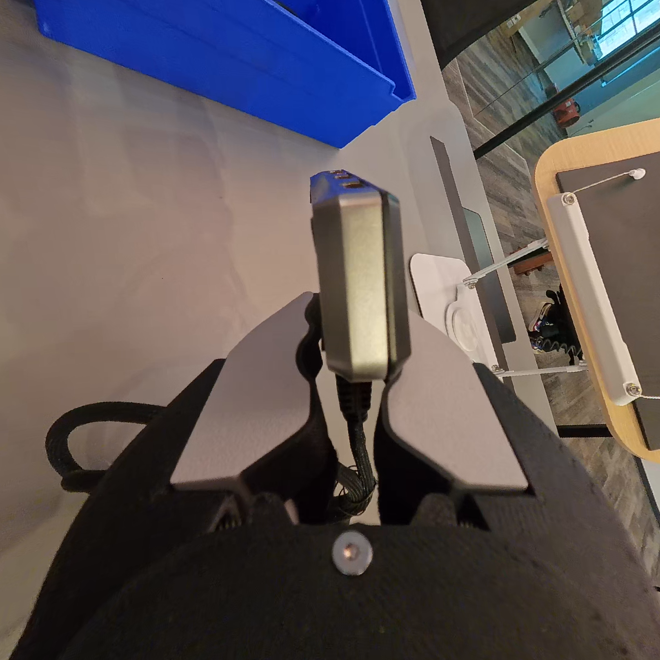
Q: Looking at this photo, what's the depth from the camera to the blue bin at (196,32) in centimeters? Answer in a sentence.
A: The camera is 23.1 centimeters from the blue bin at (196,32).
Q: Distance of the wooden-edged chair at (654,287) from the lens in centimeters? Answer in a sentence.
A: The camera is 30.1 centimeters from the wooden-edged chair at (654,287).
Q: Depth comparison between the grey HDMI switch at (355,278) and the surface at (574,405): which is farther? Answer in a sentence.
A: It would be the surface at (574,405).
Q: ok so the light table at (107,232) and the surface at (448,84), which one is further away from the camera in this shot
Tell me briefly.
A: the surface at (448,84)
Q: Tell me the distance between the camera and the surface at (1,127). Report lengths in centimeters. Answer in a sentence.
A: Its depth is about 19.9 centimeters.
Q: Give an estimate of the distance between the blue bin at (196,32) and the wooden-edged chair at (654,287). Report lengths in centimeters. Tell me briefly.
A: 44.7 centimeters or so.
